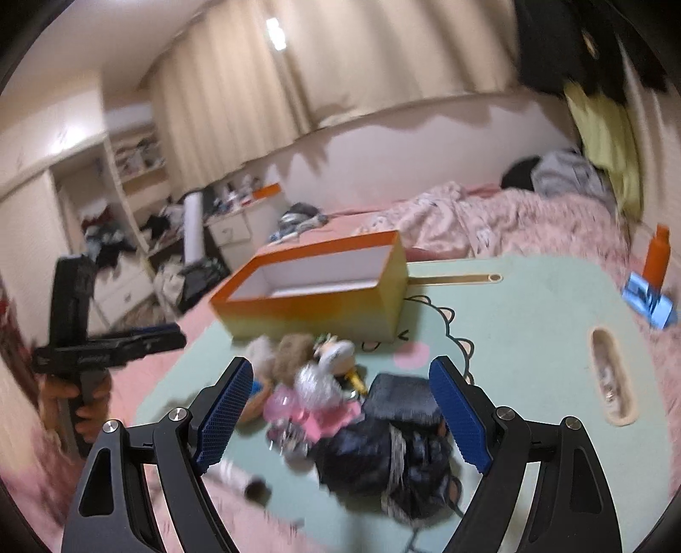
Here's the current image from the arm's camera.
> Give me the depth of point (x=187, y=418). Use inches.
2.6 in.
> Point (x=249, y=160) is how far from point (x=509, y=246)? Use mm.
1682 mm.
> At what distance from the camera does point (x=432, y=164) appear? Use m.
1.255 m.
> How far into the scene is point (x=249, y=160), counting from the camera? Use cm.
160.4 cm.
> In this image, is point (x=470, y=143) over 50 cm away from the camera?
Yep.
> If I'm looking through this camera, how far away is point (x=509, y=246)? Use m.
0.564 m.
